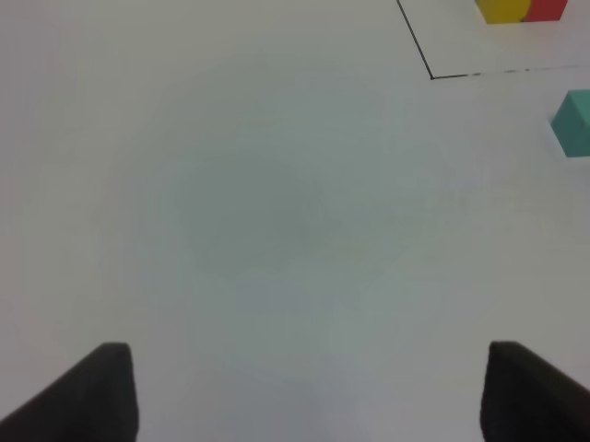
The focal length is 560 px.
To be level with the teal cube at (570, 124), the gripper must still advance 35.8 centimetres.
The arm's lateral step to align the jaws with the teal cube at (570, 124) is 22.2 centimetres to the right.
